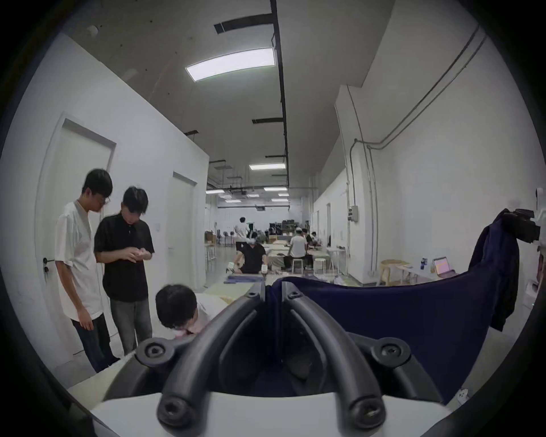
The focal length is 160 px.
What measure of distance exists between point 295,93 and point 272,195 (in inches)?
184.99

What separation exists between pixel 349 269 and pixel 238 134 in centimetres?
634.1

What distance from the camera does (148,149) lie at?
65.52 inches

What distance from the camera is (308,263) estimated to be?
15.546ft

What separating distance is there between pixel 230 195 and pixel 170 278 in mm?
6114

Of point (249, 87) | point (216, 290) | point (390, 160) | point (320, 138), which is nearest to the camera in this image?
point (216, 290)

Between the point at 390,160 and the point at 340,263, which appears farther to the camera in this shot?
the point at 340,263

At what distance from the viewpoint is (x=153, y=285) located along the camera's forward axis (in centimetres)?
176.8

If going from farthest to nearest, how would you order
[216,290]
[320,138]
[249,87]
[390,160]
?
[320,138], [249,87], [390,160], [216,290]

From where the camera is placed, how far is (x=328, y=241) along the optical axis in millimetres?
6348

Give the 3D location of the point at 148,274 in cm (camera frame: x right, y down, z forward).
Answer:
(-171.0, 76.7, 171.0)

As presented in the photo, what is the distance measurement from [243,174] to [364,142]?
6673 mm

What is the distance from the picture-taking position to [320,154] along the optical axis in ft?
25.124

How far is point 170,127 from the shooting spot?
80.53 inches

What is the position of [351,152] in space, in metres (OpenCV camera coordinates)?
(1.998, -1.694, 3.615)

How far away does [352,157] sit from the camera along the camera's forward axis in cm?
355.0

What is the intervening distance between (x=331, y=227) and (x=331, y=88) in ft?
15.693

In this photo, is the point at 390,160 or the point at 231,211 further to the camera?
the point at 231,211

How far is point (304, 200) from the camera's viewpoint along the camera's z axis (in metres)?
7.448

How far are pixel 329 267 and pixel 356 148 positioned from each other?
352.4 centimetres

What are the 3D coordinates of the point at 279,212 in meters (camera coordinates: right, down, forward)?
(0.307, -0.305, 7.610)

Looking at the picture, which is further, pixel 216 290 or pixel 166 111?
pixel 166 111

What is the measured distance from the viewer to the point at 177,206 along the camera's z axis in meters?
2.548
